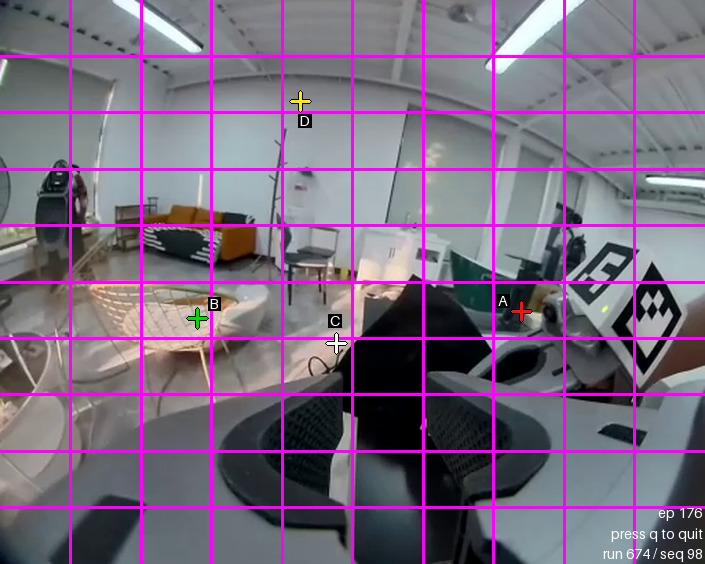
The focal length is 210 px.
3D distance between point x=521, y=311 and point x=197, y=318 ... 3.8 ft
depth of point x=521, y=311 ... 1.5 ft
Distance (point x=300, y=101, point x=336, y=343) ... 10.2 ft
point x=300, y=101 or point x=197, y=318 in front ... Point x=197, y=318
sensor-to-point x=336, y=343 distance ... 5.1 ft
